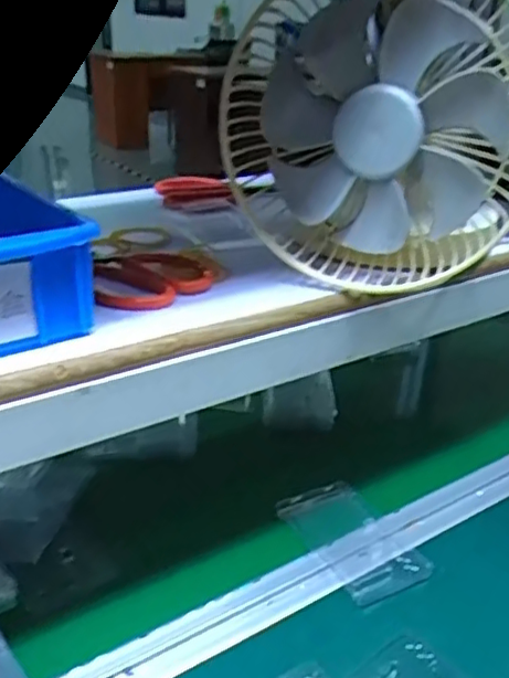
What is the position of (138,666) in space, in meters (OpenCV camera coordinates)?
(-0.079, 0.224, 0.457)

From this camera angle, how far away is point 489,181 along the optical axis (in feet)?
1.464

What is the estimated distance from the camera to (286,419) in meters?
0.708

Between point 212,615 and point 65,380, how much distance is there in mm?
234

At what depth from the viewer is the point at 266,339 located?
42.9 centimetres

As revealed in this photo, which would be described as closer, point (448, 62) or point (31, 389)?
point (31, 389)

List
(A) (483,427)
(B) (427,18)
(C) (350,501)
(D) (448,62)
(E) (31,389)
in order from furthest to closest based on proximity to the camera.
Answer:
(A) (483,427), (C) (350,501), (D) (448,62), (B) (427,18), (E) (31,389)

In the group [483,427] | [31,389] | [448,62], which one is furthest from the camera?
[483,427]

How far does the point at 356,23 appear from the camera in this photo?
0.428 metres

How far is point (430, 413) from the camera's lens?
1014mm

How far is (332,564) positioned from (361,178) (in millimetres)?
298

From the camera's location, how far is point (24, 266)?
13.61 inches

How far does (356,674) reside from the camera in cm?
44.3

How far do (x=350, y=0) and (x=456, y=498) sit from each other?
1.414 ft

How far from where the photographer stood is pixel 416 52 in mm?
404

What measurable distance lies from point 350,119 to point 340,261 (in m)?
0.111

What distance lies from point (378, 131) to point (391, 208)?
0.157 feet

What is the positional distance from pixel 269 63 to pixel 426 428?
2.376 feet

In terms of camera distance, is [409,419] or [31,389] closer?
[31,389]

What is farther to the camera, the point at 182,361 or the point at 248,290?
the point at 248,290

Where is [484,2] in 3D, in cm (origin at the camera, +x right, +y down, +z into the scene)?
(13.2, -19.3, 39.5)

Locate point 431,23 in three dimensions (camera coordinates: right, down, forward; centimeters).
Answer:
(10.2, -18.1, 39.4)

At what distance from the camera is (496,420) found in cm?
98.3
